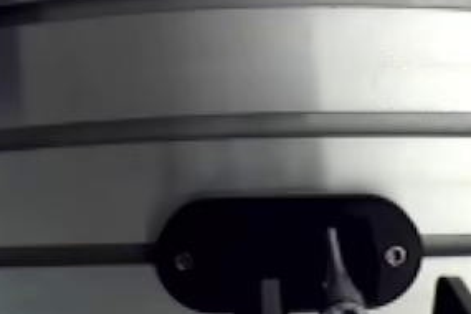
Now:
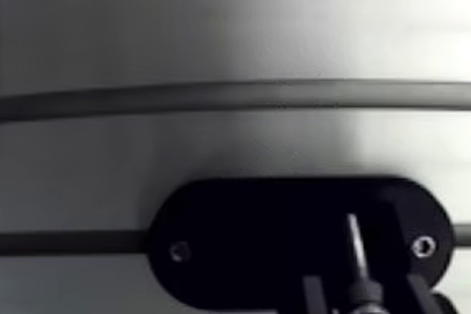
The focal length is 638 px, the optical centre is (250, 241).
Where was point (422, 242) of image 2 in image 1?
[394, 251]
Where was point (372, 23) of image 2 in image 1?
[348, 62]
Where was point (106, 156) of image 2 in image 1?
[119, 178]
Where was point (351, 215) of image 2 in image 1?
[331, 229]
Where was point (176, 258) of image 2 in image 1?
[180, 267]
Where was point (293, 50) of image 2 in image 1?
[280, 86]
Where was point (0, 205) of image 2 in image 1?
[25, 222]
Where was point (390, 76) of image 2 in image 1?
[364, 108]
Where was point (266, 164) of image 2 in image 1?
[258, 185]
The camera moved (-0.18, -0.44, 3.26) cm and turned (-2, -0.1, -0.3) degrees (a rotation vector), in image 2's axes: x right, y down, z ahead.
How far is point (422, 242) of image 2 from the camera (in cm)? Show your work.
Match in image 1: (394, 251)
Lens distortion: small
Corrected for the turn = (394, 251) rotated by (2, 0.1, 0.3) degrees = (395, 229)
Disparity in x = 395 - 422 = -27 px
Pixels from centre = 395 - 250 = 145 px
Depth = (focal length * move right - pixels from centre * move ahead) / disparity = (638 * (-0.18) - 145 * 3.26) / (-27) = (-114.84 - 472.7) / (-27) = -587.54 / (-27) = 21.8 cm
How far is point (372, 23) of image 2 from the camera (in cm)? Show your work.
Match in image 1: (348, 62)
Lens distortion: too large to triangulate
Depth by eye ~ 19.5 cm
